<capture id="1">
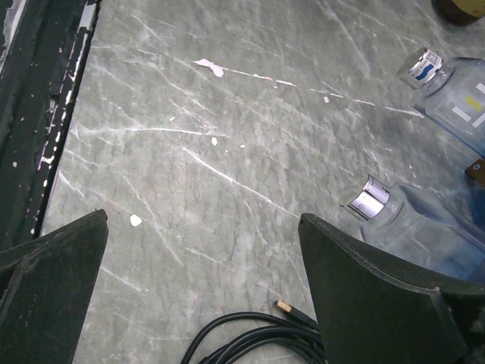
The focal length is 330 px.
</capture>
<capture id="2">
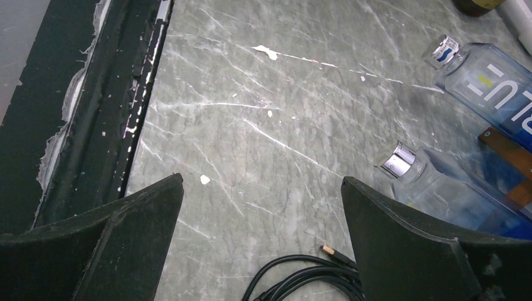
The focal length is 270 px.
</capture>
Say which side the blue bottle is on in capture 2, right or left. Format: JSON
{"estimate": "right"}
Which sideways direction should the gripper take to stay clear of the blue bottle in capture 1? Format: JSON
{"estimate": "left"}
